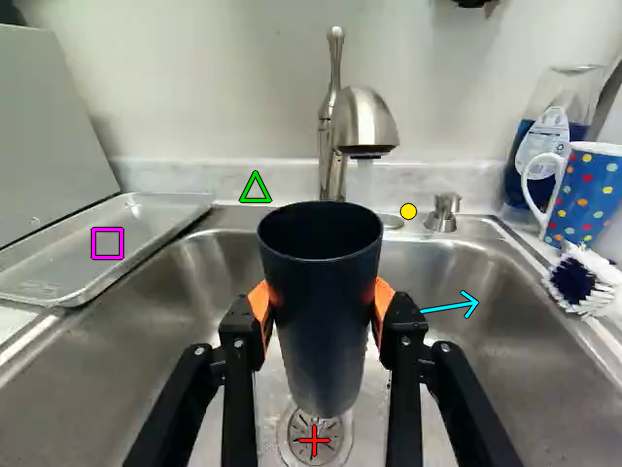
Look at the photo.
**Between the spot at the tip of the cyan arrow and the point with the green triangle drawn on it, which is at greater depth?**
point with the green triangle drawn on it

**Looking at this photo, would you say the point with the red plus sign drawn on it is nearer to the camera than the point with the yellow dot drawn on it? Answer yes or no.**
yes

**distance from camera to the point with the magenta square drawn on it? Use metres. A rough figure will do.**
0.39

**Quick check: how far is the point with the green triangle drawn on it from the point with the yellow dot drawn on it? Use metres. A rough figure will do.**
0.33

